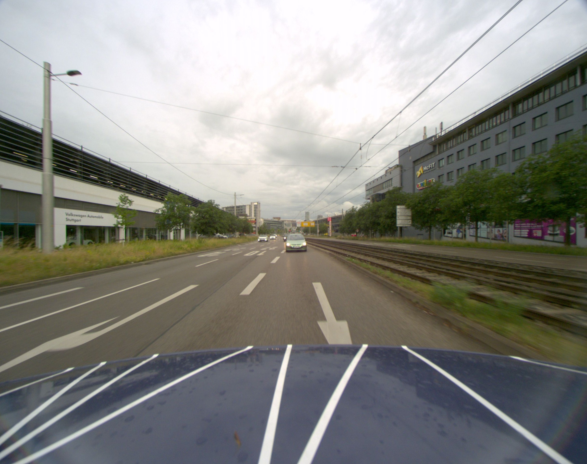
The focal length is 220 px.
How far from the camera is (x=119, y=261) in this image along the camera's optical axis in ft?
37.9

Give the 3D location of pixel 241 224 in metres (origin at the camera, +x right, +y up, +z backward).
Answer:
(-11.11, 1.58, -47.17)

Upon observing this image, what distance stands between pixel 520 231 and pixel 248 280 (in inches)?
1738

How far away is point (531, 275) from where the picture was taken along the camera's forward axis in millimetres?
8331

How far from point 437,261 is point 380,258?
10.5ft

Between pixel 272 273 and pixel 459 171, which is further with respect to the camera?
pixel 459 171

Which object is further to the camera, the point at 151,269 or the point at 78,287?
the point at 151,269

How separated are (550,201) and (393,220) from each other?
2507cm

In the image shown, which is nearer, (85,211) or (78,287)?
(78,287)

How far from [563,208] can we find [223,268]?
26772 millimetres

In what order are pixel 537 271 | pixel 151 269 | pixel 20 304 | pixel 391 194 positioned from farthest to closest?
pixel 391 194 → pixel 151 269 → pixel 537 271 → pixel 20 304

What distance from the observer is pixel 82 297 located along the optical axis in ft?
20.8

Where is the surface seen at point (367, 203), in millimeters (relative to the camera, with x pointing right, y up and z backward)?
(20762, 7991, -63199)

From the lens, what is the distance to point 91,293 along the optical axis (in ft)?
22.1

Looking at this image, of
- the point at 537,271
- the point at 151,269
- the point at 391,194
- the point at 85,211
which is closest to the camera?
the point at 537,271

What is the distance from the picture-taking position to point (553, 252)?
16.9 meters

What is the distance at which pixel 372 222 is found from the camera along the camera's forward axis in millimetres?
52167

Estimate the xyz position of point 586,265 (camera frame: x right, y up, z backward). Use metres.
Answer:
(14.96, -1.73, -11.62)

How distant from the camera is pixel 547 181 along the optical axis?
1870 cm

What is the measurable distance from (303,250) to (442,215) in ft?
89.1

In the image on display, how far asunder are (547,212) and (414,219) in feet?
72.1

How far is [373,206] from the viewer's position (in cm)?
5364

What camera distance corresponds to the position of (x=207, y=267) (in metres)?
11.4
